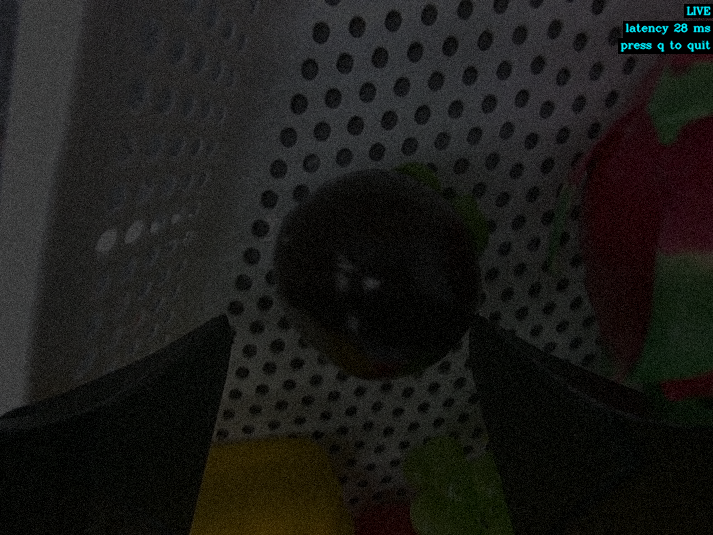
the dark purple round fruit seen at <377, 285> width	59 millimetres
